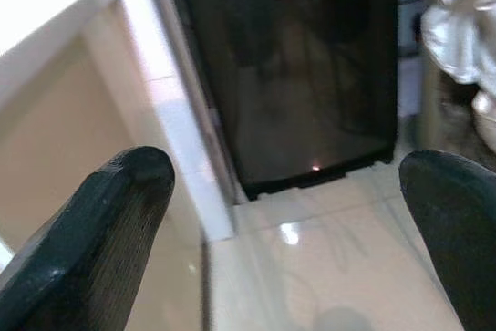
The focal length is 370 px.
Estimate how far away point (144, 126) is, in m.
0.775
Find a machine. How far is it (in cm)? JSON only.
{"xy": [300, 55], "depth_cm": 102.5}
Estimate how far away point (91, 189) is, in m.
0.072
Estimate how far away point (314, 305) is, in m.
0.878
